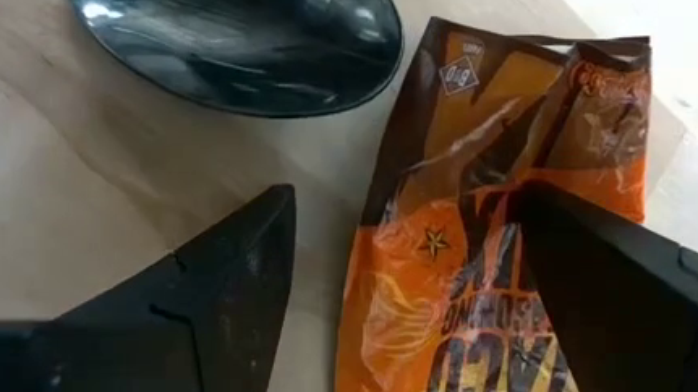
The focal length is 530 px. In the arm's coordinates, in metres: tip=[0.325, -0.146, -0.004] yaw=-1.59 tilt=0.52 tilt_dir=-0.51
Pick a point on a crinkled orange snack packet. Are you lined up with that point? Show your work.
Crinkled orange snack packet: at (510, 224)
Spot straight below the gripper: (420, 213)
Error right in the image ≈ 0.015 m
Error up in the image ≈ -0.002 m
Image right, in the arm's axes = (cos(yaw), sin(yaw)) = (cos(-1.59), sin(-1.59)) = (-0.019, -1.000)
Image up, in the arm's axes = (-sin(yaw), cos(yaw)) = (1.000, -0.019)
Move = error right × image right + error up × image up = 0.015 × (-0.019, -1.000) + (-0.002) × (1.000, -0.019) = (-0.002, -0.015) m
Target = tip + move = (0.325, -0.146) + (-0.002, -0.015) = (0.323, -0.161) m
Distance to move = √((-0.002)² + (-0.015)²) = 0.015 m
Lined up (within 0.02 m)? 0.015 < 0.02, so yes
